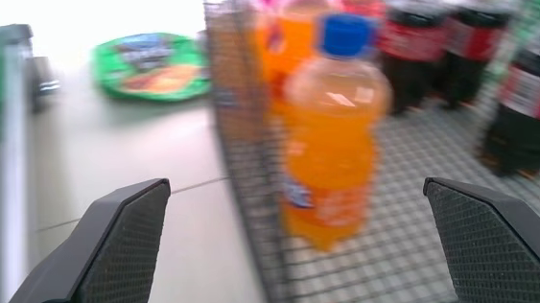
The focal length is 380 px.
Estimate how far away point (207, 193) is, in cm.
32.6
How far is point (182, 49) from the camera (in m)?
0.50
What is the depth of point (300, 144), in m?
0.23
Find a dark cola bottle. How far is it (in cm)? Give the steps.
Position in the image: (483, 11)
Edges: (451, 17), (502, 40)
Size in the image = √((502 - 451)² + (40 - 17)²) = 56 px
Actual size ≈ 5.3 cm
Depth = focal length · actual size / size in the image = 380 · 5.3 / 56 = 36.0 cm
